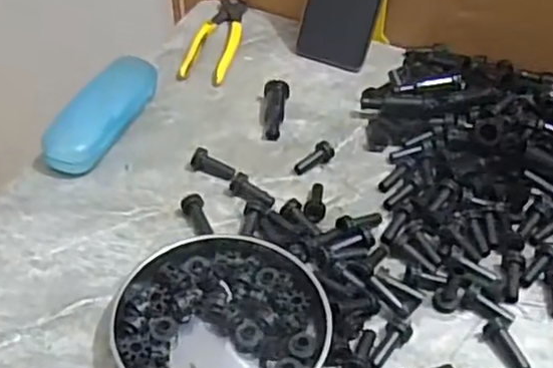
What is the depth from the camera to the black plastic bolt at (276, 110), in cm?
63.4
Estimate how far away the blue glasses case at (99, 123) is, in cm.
59.9
